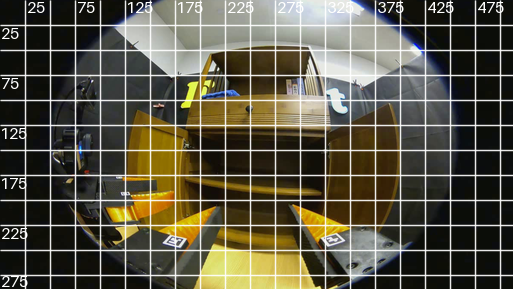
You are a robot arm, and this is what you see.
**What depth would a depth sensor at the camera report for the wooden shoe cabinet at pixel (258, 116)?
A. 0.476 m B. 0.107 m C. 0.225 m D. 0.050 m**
A

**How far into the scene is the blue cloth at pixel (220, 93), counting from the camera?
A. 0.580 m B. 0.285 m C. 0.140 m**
A

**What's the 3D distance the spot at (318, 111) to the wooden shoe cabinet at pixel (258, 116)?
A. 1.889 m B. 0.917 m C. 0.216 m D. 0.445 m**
C

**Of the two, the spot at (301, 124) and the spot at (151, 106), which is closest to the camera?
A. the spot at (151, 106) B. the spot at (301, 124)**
B

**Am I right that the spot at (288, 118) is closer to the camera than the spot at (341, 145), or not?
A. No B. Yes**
A

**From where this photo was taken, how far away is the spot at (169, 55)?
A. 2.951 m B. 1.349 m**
B

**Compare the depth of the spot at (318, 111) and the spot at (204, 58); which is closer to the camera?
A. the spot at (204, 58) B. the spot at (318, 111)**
B

